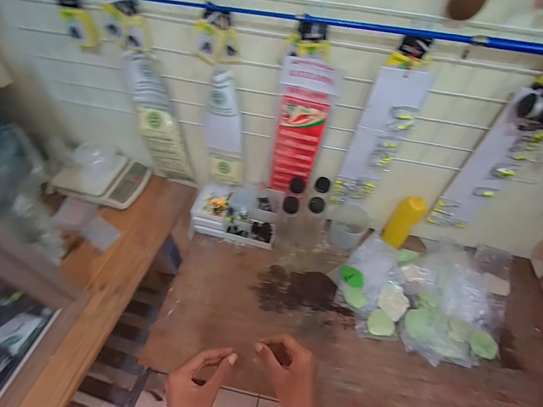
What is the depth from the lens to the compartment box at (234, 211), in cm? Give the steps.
Edge pixels: (190, 210), (275, 229)
Physical size parallel to the image plane ~ 25.2 cm
Apparent size = sqrt((275 - 190)**2 + (229 - 210)**2) = 87 px
Focal length ~ 290 px
Depth = focal length * physical size / apparent size = 290 * 25.2 / 87 = 84.0 cm
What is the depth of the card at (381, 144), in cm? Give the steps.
Edge pixels: (408, 70), (348, 203)
Physical size parallel to the image plane ~ 33.3 cm
Apparent size = sqrt((408 - 348)**2 + (203 - 70)**2) = 146 px
Depth = focal length * physical size / apparent size = 290 * 33.3 / 146 = 66.1 cm
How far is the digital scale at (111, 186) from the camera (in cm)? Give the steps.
Edge pixels: (61, 168), (142, 191)
Physical size parallel to the image plane ~ 23.7 cm
Apparent size = sqrt((142 - 61)**2 + (191 - 168)**2) = 84 px
Depth = focal length * physical size / apparent size = 290 * 23.7 / 84 = 81.8 cm
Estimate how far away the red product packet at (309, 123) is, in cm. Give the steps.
Edge pixels: (301, 57), (284, 192)
Physical size parallel to the image plane ~ 31.4 cm
Apparent size = sqrt((301 - 284)**2 + (192 - 57)**2) = 136 px
Depth = focal length * physical size / apparent size = 290 * 31.4 / 136 = 67.0 cm
